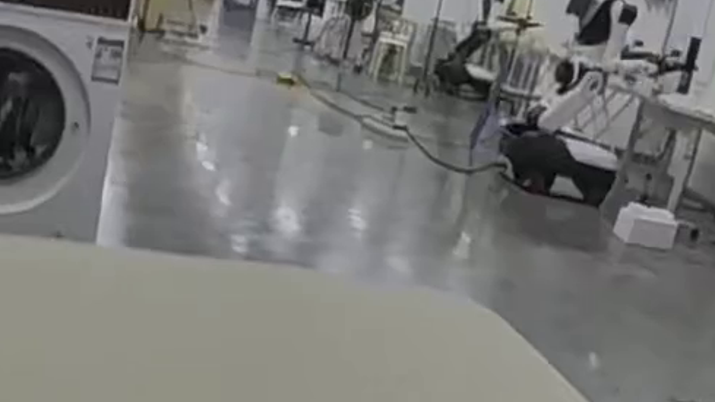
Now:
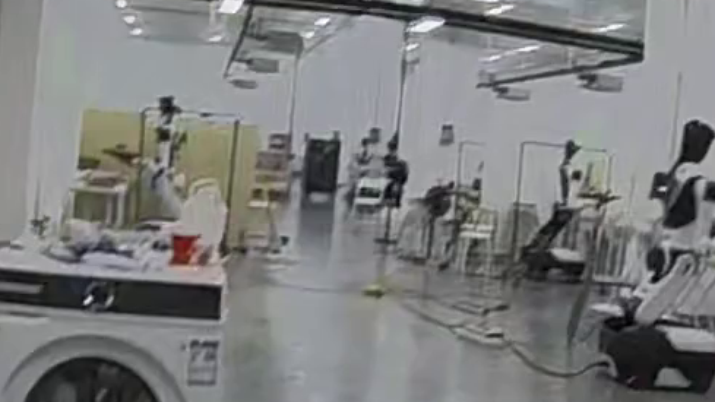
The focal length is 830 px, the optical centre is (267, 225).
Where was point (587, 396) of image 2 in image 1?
[483, 192]
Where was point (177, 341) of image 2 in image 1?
[85, 37]
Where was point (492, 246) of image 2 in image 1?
[408, 56]
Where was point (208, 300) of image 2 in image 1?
[118, 1]
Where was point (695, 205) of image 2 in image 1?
[609, 25]
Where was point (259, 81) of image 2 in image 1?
out of view
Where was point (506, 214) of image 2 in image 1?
[426, 27]
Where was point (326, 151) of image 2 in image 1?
out of view
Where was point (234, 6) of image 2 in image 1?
out of view
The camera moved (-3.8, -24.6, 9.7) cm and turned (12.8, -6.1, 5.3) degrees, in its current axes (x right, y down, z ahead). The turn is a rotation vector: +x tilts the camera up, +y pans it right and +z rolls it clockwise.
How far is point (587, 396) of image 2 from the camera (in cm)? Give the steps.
Match in image 1: (483, 192)
Lens distortion: too large to triangulate
Depth by eye ≈ 426.5 cm
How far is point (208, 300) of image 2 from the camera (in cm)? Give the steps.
Match in image 1: (118, 1)
Lens distortion: too large to triangulate
Depth by eye ≈ 196.1 cm
